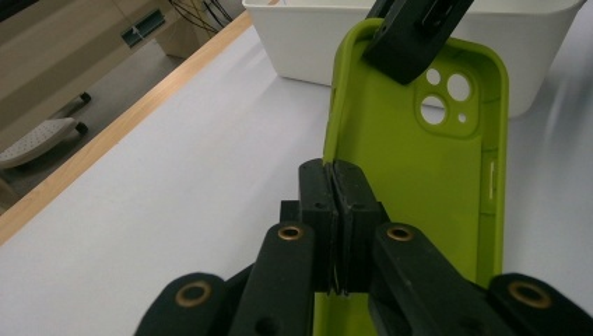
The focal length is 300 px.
- Quick one: depth of pixel (358, 276)? (Unit: cm)
- ~7.8 cm
- At what distance from the camera does pixel (53, 212) appear? (Unit: cm)
- ~33.8 cm
- is pixel (146, 293) closer than 50 cm to the camera
- Yep
- Along the viewing direction, how far away is pixel (67, 216)? (Unit: cm)
- ~32.7 cm
- How long would a straight line from pixel (146, 293) to pixel (67, 216) be? (Unit: cm)
- ~16.0 cm
- Say whether pixel (94, 67) is located less than 300 cm from the camera that shot this.
- Yep
